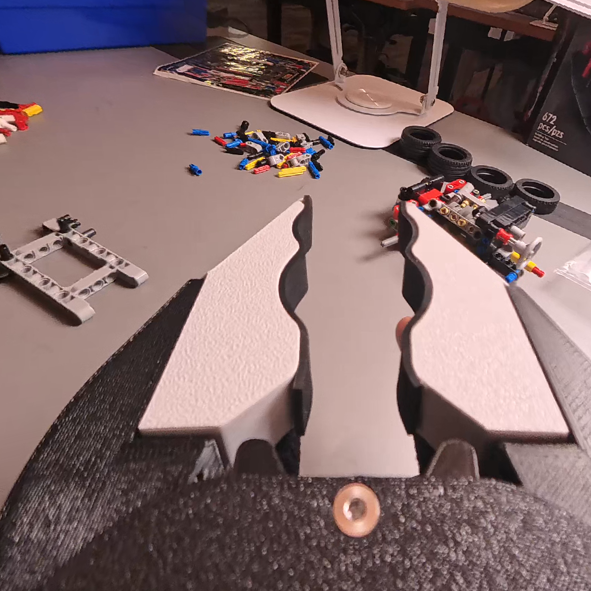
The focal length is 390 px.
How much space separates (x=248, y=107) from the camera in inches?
17.39

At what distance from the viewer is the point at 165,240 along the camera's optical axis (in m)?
0.278

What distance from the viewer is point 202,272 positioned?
0.257 meters

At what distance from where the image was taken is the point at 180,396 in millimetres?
75

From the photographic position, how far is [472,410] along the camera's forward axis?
6.5 cm

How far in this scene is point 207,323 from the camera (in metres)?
0.088

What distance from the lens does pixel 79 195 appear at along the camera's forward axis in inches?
12.11

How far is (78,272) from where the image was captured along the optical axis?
0.836 feet

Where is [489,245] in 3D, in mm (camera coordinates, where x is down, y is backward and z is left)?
(-33, -232, -127)

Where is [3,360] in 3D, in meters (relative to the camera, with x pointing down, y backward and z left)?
(0.027, -0.215, 0.134)

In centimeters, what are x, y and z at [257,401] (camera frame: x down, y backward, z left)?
(1.7, -7.2, 0.6)

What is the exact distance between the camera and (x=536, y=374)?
2.67 inches

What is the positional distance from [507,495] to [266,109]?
1.531 feet
